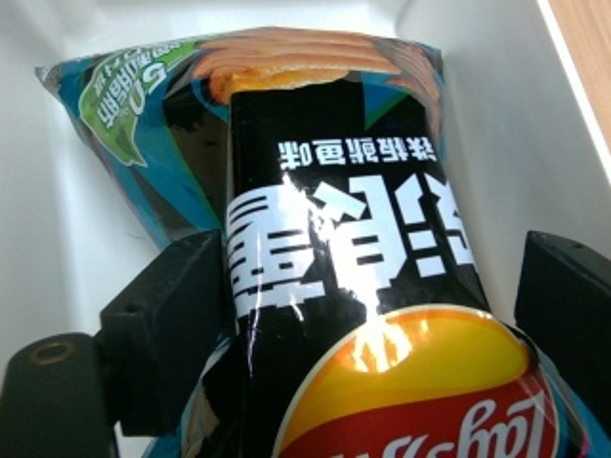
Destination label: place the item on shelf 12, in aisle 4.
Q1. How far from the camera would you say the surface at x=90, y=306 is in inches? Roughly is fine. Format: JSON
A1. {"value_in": 7}

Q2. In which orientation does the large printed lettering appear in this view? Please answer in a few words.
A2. Upside down

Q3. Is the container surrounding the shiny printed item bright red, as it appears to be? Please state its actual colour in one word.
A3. White

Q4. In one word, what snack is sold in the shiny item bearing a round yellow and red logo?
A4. Chips

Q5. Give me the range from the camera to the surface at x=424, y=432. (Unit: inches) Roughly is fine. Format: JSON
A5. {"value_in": 3}

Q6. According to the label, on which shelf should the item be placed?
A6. The item should be placed on shelf 12.

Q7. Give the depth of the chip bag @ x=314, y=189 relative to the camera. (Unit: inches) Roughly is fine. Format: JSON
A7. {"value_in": 3}

